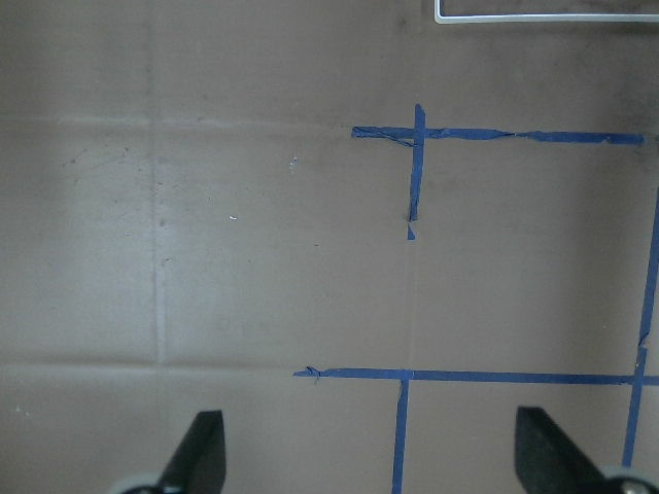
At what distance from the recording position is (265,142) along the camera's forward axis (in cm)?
45.6

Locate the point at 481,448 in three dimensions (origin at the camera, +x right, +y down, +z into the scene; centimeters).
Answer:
(15.7, 21.1, 50.2)

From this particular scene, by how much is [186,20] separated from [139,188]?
16.3cm

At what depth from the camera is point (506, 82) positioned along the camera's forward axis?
448 mm

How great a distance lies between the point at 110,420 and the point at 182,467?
17.71 inches

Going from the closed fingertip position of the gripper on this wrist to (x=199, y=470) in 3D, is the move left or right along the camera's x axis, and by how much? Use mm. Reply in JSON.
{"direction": "left", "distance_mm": 45}

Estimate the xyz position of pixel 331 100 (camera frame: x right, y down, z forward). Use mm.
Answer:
(-1, -138, 450)

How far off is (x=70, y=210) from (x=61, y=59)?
14.1cm

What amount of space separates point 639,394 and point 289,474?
0.374m

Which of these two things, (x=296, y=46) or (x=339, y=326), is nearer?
(x=296, y=46)

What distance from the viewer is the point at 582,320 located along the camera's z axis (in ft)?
1.580

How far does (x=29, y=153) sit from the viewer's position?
0.456 metres

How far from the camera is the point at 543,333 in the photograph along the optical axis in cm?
48.3

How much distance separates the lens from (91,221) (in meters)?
0.466

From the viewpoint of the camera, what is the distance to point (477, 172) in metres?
0.460

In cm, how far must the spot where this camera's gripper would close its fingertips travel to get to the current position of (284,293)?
32.3

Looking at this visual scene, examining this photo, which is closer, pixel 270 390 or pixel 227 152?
pixel 227 152

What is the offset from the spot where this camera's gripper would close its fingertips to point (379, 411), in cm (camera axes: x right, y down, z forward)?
(3.8, 11.2, 33.6)

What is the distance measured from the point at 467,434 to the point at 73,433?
41.3 cm

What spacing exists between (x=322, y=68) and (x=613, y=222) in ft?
1.043

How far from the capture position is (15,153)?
1.498 feet

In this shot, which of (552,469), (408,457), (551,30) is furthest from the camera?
(408,457)

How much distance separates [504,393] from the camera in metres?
0.493

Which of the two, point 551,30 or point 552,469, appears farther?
point 551,30

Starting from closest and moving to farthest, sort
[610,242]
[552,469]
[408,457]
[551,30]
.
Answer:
[552,469] → [551,30] → [610,242] → [408,457]

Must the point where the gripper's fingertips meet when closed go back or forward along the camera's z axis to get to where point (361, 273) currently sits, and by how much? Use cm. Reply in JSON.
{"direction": "forward", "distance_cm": 31.4}

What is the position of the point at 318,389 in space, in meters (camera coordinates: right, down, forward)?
(-0.013, 0.147, 0.492)
